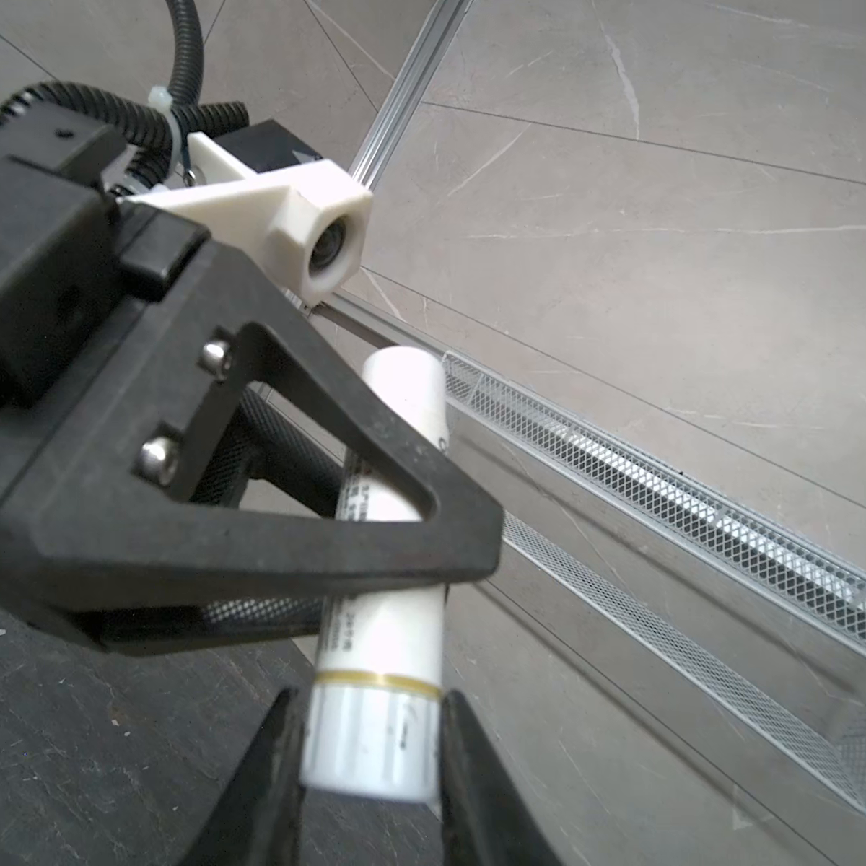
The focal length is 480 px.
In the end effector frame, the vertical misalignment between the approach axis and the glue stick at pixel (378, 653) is 16 mm up.
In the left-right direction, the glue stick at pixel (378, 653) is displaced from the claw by 2 mm right.
